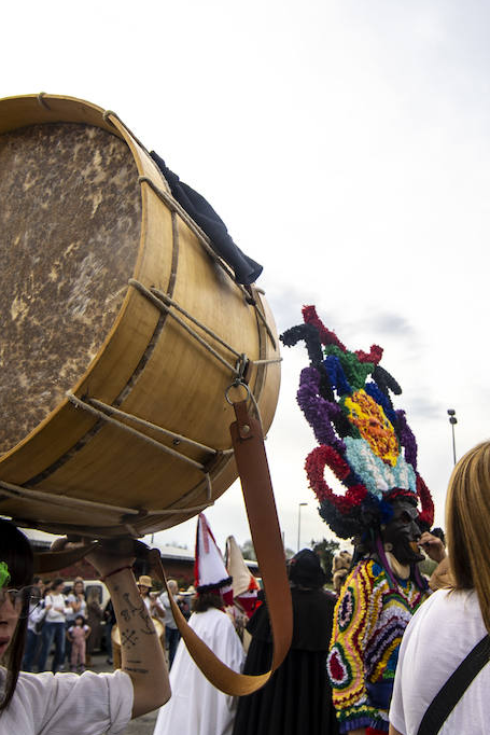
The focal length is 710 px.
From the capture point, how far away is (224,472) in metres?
1.57

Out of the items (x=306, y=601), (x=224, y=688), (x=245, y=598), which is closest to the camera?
(x=224, y=688)

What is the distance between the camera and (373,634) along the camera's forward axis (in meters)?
3.26

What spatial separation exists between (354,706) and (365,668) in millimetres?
172

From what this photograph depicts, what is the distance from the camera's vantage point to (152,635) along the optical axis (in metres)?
1.99

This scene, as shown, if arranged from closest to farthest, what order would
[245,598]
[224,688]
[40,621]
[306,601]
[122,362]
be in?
[122,362] < [224,688] < [306,601] < [245,598] < [40,621]

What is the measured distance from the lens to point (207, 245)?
4.93ft

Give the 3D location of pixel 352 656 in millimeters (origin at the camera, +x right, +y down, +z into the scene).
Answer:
(491, 1312, 3212)

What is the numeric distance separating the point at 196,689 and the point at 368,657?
211 cm

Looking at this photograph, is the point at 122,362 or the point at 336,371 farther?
the point at 336,371

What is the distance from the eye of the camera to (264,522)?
1.49 metres

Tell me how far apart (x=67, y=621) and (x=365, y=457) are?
13475 mm

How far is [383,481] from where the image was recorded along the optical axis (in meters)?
3.76

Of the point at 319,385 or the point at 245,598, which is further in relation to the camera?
the point at 245,598

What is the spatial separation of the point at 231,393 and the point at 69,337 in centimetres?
34

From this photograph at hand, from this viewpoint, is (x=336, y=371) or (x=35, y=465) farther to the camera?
(x=336, y=371)

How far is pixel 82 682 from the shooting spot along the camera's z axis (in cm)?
182

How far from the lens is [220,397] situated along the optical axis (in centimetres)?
145

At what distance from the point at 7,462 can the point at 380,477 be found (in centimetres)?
280

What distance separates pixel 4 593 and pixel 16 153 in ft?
3.12

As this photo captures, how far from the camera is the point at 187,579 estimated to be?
81.0 feet

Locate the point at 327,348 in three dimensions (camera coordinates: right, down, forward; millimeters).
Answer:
(484, -106, 4108)

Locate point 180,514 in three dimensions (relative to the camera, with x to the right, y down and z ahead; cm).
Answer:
(-15, 34, 165)
